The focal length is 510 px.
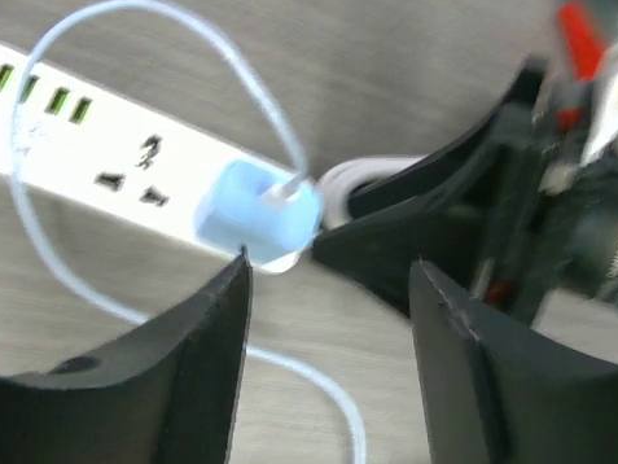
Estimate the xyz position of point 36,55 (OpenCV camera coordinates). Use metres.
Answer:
(-0.122, -0.080, 0.232)

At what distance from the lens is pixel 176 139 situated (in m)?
0.237

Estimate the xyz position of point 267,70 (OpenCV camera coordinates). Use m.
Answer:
(-0.023, -0.089, 0.280)

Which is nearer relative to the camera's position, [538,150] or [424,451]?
[538,150]

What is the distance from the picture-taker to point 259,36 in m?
0.280

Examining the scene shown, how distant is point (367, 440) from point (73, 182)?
0.200m

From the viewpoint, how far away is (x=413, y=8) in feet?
1.033

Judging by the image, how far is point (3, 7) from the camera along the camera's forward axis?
0.240m

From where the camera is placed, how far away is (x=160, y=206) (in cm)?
23.8

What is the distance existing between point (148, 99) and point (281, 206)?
105mm

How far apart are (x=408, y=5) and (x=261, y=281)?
0.645ft

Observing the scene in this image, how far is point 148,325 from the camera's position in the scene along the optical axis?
0.319 feet

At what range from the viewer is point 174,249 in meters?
0.258

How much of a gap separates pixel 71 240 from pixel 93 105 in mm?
63

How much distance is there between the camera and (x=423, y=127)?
0.311 meters

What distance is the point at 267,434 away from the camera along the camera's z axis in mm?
266

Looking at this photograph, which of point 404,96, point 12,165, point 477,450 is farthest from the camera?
point 404,96

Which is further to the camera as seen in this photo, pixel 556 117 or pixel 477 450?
pixel 556 117

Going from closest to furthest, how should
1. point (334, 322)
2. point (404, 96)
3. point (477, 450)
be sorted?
point (477, 450)
point (334, 322)
point (404, 96)

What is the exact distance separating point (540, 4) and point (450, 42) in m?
0.093

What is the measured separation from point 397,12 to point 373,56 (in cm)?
3.6

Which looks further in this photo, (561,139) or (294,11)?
(294,11)

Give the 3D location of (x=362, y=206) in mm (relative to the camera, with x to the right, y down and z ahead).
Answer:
(28, -13, 262)
